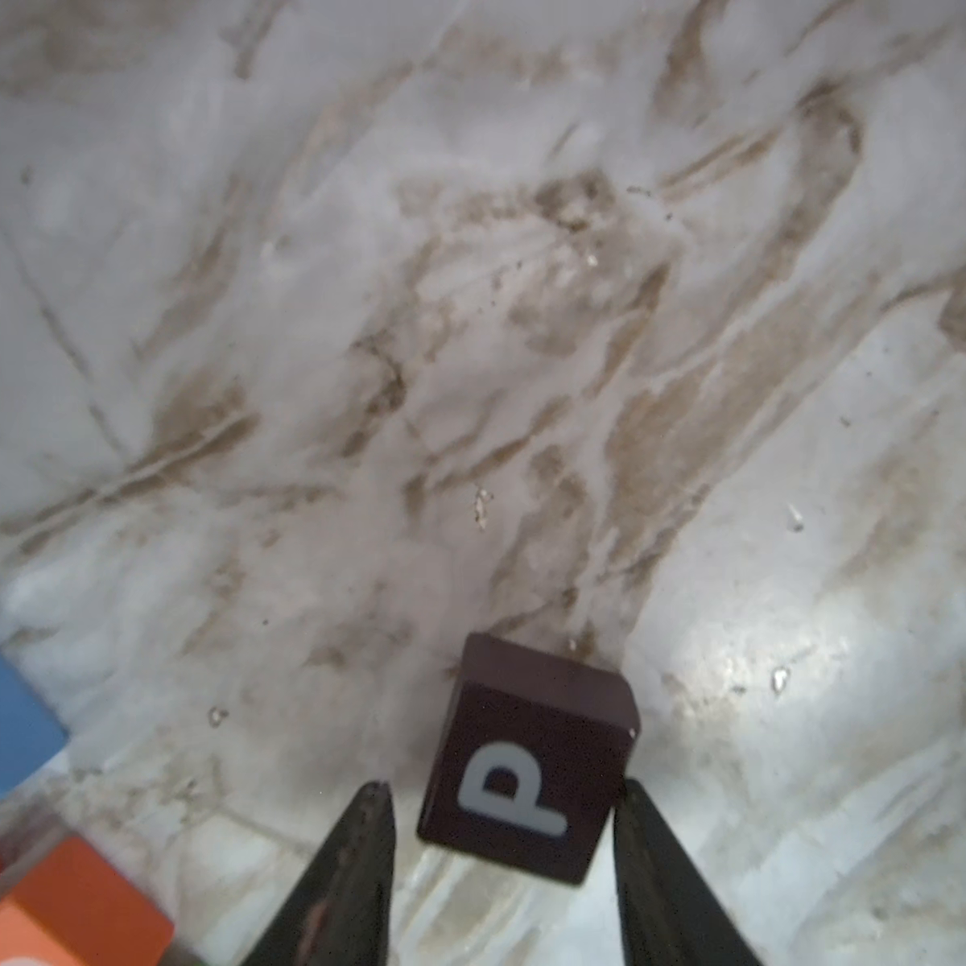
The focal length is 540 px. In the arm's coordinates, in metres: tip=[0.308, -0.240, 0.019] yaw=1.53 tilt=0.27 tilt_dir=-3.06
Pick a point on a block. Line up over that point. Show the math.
Block: pixel (540, 732)
Spot straight below the gripper: (507, 810)
Error right in the picture ≈ 0.005 m
Error up in the picture ≈ 0.020 m
Picture right, in the arm's axes = (cos(yaw), sin(yaw)) = (cos(1.53), sin(1.53)) = (0.041, 0.999)
Picture up, in the arm's axes = (-sin(yaw), cos(yaw)) = (-0.999, 0.041)
Move = error right × picture right + error up × picture up = 0.005 × (0.041, 0.999) + 0.020 × (-0.999, 0.041) = (-0.020, 0.006) m
Goal = tip + move = (0.308, -0.240) + (-0.020, 0.006) = (0.288, -0.234) m
Length of the move = √((-0.020)² + 0.006²) = 0.021 m
Lined up to begin with (within 0.02 m)? 0.021 ≥ 0.02, so no
